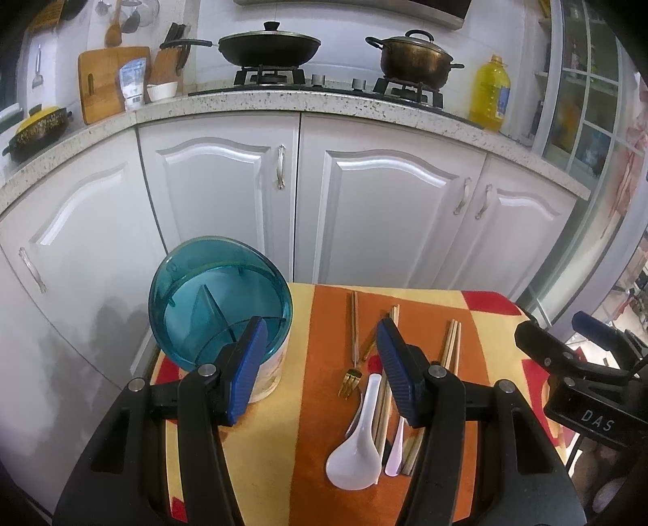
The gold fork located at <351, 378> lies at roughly 272 millimeters from the camera.
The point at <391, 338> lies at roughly 100 millimeters from the camera.
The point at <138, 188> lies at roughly 544 millimeters from the camera.
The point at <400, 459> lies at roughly 196 millimeters from the camera.
